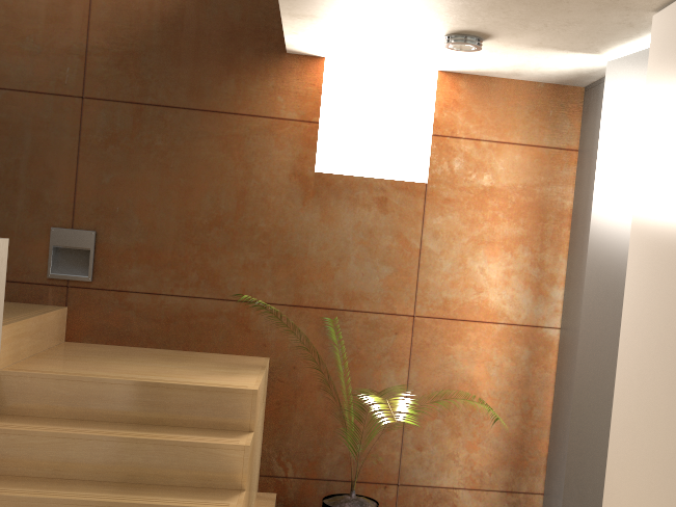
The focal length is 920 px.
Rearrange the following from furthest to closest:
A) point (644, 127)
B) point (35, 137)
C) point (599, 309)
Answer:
point (35, 137), point (599, 309), point (644, 127)

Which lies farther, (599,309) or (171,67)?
(171,67)

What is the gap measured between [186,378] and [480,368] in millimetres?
1683

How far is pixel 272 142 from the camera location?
4.88m

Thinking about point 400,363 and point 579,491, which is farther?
point 400,363

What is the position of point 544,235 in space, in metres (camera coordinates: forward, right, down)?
(4.92, 1.12, -0.10)

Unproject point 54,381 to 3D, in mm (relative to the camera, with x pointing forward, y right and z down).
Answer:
(3882, -1161, 529)

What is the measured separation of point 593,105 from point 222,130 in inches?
75.9

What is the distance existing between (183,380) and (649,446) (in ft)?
6.49

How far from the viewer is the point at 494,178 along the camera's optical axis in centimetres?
491

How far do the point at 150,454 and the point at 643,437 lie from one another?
188 cm

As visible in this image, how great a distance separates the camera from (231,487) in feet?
12.0

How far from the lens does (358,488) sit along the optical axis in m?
4.93

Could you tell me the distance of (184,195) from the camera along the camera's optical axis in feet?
16.0

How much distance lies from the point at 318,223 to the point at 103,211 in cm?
110

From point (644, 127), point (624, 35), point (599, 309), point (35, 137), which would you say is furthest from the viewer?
point (35, 137)

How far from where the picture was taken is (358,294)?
193 inches

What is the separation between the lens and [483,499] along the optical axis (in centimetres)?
495

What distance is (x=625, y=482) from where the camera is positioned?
123 inches

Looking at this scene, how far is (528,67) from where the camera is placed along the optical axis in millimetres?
4545

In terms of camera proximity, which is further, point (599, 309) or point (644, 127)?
point (599, 309)

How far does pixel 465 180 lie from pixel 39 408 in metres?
2.40

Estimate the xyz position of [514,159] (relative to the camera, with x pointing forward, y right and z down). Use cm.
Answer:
(491, 95, -51)
